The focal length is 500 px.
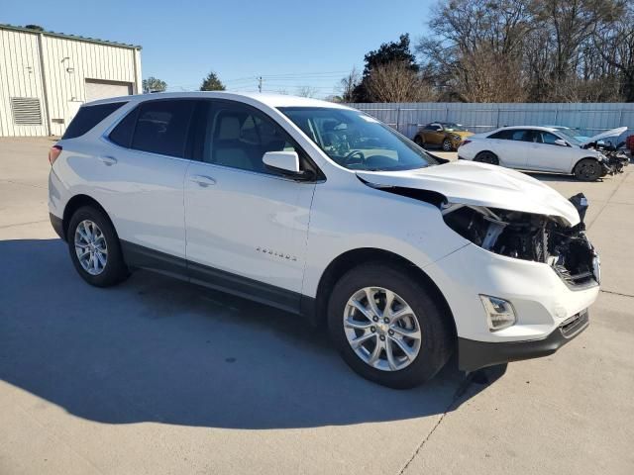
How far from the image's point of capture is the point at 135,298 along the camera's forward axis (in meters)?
4.66

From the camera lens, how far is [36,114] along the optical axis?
2911 cm

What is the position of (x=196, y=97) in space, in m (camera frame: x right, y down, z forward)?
(-1.00, -1.16, 4.16)

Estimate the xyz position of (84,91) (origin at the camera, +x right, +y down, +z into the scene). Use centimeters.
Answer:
(-1438, -905, 3103)

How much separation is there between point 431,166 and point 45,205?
7731mm

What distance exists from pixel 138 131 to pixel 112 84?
31.8 metres

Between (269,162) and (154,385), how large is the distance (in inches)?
63.8

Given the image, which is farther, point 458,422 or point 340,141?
point 340,141

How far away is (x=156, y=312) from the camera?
4.37m

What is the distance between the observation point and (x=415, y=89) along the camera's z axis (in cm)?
3853

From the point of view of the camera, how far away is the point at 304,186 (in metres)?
3.36

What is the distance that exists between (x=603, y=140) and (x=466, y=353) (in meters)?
19.1

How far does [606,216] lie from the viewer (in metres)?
9.15

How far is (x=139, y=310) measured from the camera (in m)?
4.40

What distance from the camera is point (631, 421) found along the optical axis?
295cm

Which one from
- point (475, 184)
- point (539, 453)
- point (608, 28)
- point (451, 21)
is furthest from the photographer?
point (451, 21)

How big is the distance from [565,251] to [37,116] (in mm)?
32231

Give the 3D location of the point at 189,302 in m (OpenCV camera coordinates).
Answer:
(-1.17, 0.60, 4.60)

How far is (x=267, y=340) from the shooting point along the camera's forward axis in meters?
3.87

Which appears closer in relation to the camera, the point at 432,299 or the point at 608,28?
the point at 432,299

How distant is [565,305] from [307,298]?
5.22ft

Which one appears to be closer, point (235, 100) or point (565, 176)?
point (235, 100)

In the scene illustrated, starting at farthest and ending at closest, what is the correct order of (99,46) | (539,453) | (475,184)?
(99,46) > (475,184) > (539,453)
